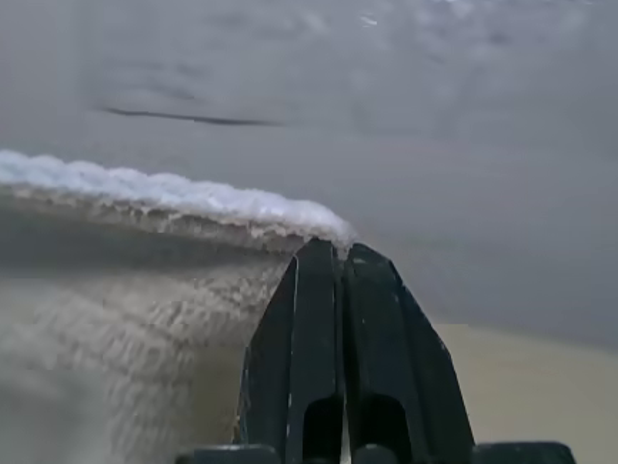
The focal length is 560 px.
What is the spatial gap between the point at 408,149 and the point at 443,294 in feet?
1.157

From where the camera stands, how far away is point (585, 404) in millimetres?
686

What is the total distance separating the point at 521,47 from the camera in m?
1.217

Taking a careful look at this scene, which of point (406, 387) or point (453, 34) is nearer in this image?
point (406, 387)

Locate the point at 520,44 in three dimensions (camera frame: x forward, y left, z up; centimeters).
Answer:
(121.7, -45.4, 40.3)

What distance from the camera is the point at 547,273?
128.8 cm

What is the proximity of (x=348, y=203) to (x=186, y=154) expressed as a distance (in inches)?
17.32

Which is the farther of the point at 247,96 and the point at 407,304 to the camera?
the point at 247,96

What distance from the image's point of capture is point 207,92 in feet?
4.566

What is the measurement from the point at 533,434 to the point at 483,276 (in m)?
0.739

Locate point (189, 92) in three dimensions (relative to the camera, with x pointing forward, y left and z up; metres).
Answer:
(1.403, 0.306, 0.355)

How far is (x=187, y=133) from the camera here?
1425 millimetres

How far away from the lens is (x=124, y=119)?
1.456 meters

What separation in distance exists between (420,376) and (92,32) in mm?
1564

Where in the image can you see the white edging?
(84,183)

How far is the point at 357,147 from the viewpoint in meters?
1.336

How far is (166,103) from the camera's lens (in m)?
1.421

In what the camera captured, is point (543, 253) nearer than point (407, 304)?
No
